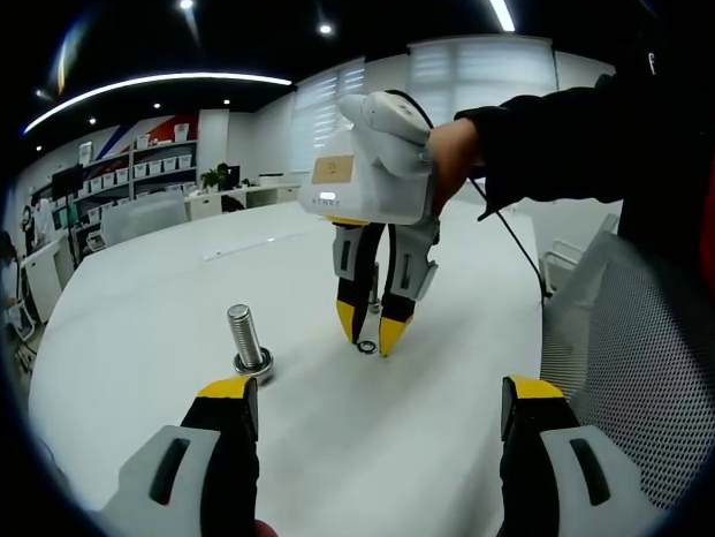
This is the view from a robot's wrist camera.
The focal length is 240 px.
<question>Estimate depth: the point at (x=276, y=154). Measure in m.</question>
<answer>4.29 m</answer>
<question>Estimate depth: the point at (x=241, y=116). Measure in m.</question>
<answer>4.46 m</answer>
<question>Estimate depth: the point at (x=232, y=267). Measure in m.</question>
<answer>0.41 m</answer>
